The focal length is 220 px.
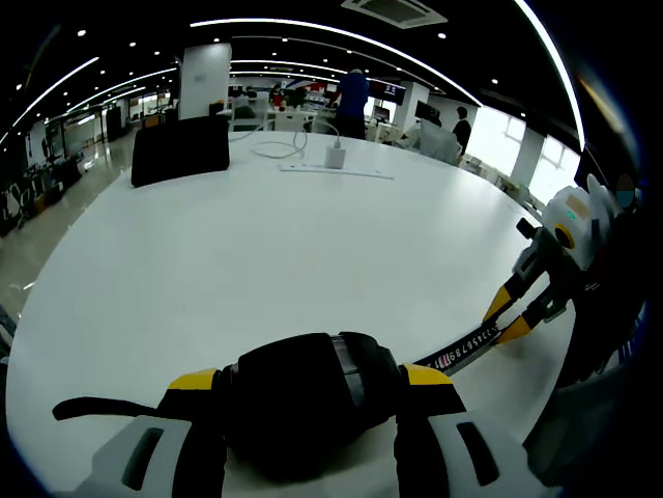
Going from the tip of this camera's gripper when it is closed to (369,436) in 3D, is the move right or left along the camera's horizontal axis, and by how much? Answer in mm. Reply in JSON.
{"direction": "right", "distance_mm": 30}

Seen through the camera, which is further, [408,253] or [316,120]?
[316,120]

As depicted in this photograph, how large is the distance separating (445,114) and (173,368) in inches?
284.88

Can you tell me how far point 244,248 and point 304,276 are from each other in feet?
0.24

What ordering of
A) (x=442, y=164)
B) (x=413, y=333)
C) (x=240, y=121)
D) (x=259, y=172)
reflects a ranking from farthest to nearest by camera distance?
(x=240, y=121) → (x=442, y=164) → (x=259, y=172) → (x=413, y=333)

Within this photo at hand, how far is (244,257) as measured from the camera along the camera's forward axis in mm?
222

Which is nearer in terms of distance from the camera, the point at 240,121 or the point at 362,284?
the point at 362,284

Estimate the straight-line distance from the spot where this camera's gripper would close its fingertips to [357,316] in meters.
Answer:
0.08

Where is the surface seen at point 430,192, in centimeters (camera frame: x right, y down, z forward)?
(30.0, -18.9, 52.0)

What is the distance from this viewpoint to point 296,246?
0.25 metres

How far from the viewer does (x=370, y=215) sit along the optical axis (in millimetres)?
339

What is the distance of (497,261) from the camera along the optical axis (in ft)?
1.03

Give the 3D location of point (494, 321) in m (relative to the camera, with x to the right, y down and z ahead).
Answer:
(0.201, 0.067, 0.186)

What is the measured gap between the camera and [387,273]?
239mm

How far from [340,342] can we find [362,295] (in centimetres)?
14.1

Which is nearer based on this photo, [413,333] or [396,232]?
[413,333]

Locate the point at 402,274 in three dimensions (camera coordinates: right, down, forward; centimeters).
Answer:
(9.6, 1.4, 24.1)

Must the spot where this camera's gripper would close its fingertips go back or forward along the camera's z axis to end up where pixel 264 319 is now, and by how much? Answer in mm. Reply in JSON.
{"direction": "forward", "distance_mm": 57}

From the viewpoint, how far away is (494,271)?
0.29 meters

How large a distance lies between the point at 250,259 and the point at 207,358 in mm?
112

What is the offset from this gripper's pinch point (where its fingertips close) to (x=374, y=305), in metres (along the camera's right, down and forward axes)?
(0.048, -0.018, 0.085)

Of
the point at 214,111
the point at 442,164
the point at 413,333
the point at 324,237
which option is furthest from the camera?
the point at 214,111

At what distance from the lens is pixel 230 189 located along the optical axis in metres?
0.34

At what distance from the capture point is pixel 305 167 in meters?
0.47

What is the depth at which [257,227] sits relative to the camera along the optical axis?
0.27m

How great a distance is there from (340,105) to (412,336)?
318.7cm

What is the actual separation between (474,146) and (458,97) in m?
1.59
